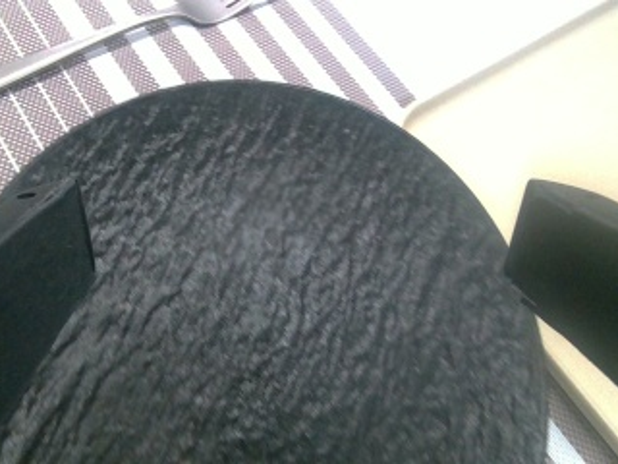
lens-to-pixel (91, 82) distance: 7 inches
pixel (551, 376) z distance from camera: 7 inches
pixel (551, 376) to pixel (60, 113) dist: 10 inches
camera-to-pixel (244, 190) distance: 7 inches
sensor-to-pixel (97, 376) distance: 5 inches
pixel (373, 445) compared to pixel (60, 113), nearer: pixel (373, 445)
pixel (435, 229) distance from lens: 7 inches
